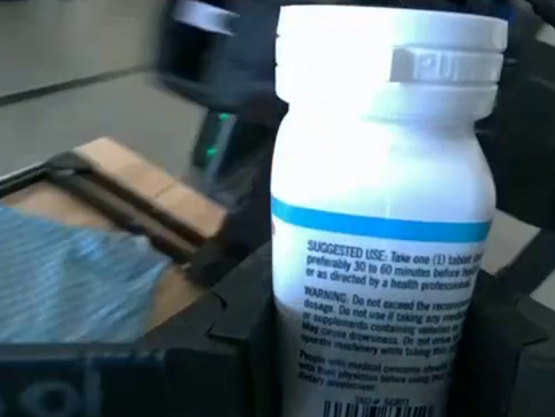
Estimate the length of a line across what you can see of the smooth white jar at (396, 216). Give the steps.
Physical span: about 3.5 cm
Edges: (273, 212), (490, 220)
Apparent span = sqrt((490 - 273)^2 + (220 - 212)^2) = 217 px
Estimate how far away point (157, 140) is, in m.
2.516
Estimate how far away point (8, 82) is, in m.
2.347
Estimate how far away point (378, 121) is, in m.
0.063
